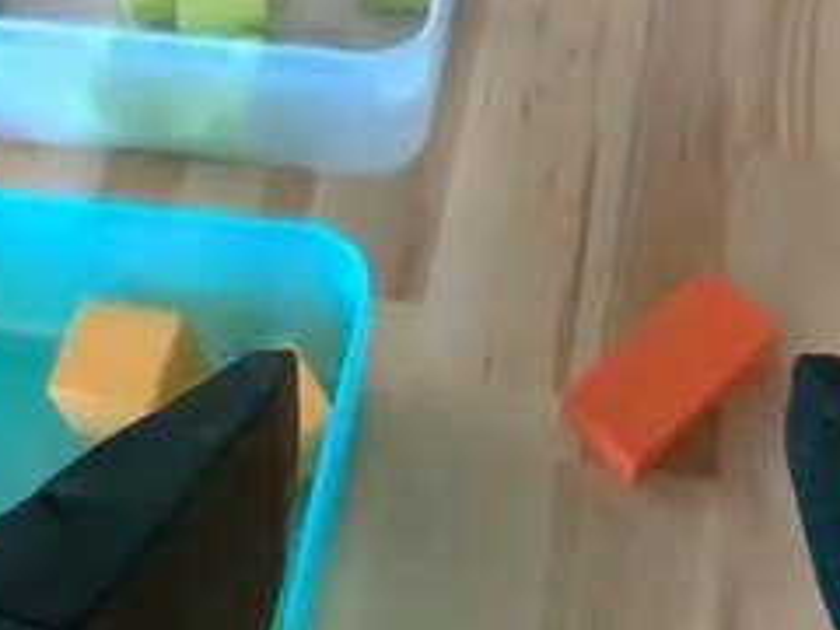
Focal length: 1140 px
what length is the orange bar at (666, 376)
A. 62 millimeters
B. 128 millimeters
A
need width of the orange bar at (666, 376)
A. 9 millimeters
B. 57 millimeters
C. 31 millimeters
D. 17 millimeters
C
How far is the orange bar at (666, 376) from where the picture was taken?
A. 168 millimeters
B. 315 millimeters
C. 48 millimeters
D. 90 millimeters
B
